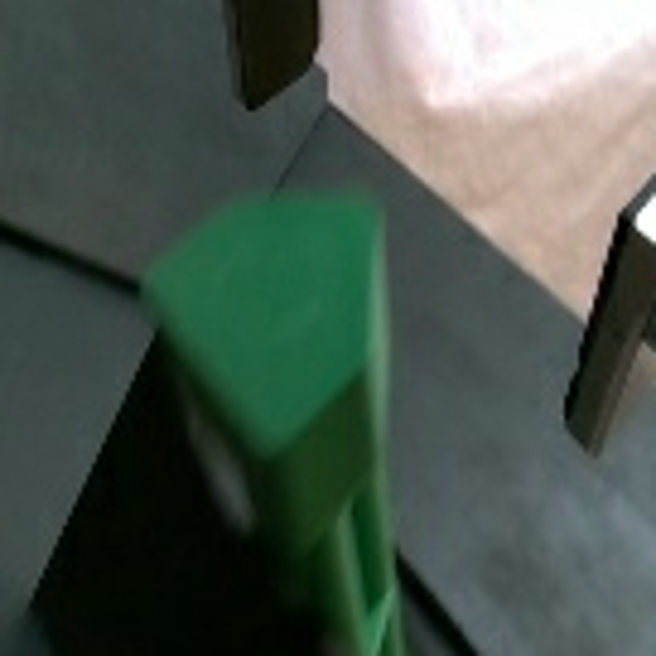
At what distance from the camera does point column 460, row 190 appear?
Around 26.1 in
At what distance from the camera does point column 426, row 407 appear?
Around 18.0 in
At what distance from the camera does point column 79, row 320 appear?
Around 15.2 in
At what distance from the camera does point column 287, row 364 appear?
Around 4.8 in
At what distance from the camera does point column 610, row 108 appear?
Around 23.7 in
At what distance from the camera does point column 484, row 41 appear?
Around 26.9 in
